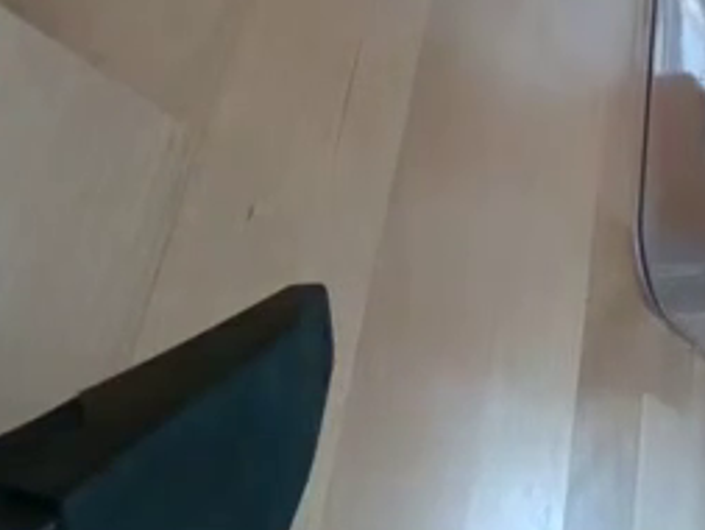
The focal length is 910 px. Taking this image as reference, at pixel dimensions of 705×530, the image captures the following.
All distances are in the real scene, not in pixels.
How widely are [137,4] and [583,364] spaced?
0.519 ft

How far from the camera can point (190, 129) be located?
0.148 m

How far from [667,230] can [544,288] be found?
0.092 metres

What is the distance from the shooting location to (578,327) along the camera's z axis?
24.7 centimetres

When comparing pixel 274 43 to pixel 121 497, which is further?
pixel 274 43

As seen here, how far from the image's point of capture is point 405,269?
0.189 meters

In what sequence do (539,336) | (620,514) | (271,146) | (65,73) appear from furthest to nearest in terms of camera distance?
(620,514) > (539,336) > (271,146) > (65,73)

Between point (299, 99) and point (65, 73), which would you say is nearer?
point (65, 73)

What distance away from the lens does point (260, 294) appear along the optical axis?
15.7cm

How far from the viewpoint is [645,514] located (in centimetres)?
27.3

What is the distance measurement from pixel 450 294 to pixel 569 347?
0.060m

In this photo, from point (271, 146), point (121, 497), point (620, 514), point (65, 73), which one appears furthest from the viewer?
point (620, 514)

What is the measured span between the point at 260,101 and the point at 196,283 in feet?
0.112

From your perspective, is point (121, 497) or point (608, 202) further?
point (608, 202)

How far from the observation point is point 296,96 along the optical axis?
16.7 cm

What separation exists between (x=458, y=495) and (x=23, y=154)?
4.50 inches

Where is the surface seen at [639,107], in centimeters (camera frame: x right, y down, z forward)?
(9.8, -5.4, 29.7)

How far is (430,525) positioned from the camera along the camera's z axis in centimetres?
18.9

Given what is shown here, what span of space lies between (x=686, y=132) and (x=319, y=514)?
22.5 centimetres

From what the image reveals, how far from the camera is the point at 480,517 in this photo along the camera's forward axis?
0.667ft

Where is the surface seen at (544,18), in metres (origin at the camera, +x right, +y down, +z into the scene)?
(0.054, -0.069, 0.246)

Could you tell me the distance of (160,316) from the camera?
0.142 meters

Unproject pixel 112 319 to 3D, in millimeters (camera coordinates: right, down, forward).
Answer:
(-32, 7, 136)
